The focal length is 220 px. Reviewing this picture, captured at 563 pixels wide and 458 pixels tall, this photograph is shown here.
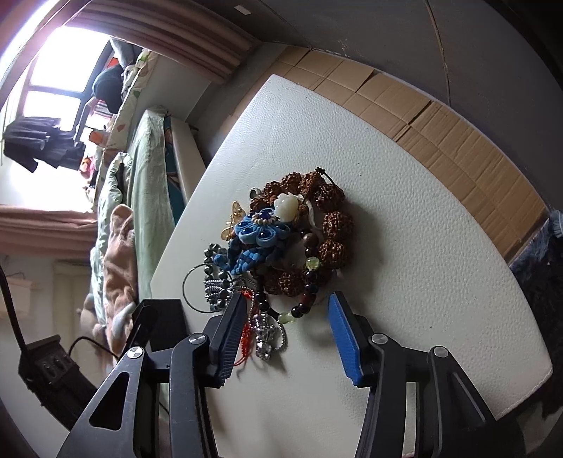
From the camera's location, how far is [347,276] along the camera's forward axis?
129mm

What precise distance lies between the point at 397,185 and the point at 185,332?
11.80 inches

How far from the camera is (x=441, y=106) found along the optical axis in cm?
40.6

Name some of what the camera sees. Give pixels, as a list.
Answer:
- brown seed-bead bracelet [334, 225]

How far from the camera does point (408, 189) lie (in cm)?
10.5

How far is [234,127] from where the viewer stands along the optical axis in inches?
9.10

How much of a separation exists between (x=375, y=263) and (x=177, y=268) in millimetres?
278

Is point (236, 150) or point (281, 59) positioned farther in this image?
point (281, 59)

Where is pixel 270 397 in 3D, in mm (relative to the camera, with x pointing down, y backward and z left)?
(139, -159, 13)

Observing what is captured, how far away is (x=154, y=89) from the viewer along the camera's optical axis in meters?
1.022

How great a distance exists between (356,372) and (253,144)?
20.9cm

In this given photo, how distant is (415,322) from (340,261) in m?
0.056

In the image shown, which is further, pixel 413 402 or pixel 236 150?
pixel 236 150

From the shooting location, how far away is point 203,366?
6.6 cm

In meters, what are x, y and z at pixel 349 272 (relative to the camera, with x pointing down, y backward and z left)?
(0.018, -0.128, -0.039)

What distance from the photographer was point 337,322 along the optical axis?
9.5 centimetres

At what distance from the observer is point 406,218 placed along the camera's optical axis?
0.106 meters

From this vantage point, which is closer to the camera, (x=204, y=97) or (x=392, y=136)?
(x=392, y=136)
